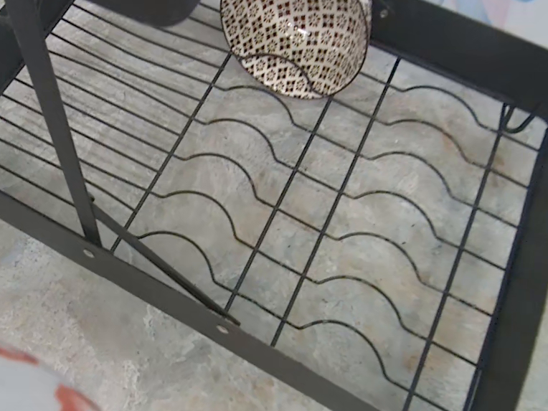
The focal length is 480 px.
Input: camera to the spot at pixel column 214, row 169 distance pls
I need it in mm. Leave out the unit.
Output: 390
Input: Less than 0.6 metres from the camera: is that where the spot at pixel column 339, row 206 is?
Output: yes
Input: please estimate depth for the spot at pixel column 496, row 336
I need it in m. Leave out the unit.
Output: 0.335
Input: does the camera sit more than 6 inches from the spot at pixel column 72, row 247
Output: yes
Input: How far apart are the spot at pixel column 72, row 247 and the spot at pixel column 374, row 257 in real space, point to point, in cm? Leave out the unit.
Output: 21.7
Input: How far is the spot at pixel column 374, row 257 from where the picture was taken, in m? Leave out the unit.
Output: 0.375
